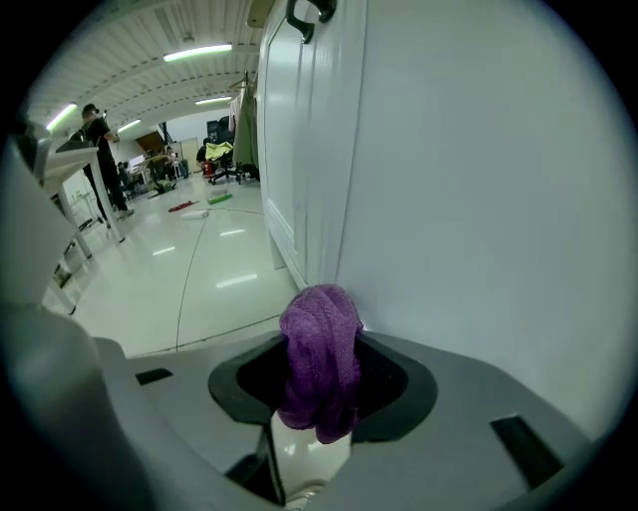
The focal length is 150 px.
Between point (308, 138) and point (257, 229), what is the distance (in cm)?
75.0

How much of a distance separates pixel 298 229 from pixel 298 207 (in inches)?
1.03

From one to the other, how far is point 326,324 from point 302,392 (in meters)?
0.052

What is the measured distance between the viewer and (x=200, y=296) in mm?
398

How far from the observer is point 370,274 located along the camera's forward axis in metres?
0.081

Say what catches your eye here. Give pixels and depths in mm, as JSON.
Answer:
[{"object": "purple cloth", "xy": [321, 350], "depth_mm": 85}]

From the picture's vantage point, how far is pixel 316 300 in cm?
10.3

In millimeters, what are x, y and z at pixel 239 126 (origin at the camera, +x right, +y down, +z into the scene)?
(-980, -1557, 1307)

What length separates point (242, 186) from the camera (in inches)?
66.92

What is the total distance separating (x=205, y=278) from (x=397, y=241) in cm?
60.9

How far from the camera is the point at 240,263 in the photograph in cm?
53.6

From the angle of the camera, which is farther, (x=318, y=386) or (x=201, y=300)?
(x=201, y=300)

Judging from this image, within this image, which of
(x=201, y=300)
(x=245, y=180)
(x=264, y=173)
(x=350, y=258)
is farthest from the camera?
(x=245, y=180)

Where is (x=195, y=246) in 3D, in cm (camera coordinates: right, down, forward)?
(-63.1, -5.9, 61.8)

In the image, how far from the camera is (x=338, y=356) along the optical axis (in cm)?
8.2

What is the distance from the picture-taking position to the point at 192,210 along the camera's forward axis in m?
1.037

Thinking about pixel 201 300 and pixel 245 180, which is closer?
pixel 201 300

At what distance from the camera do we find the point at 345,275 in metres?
0.106
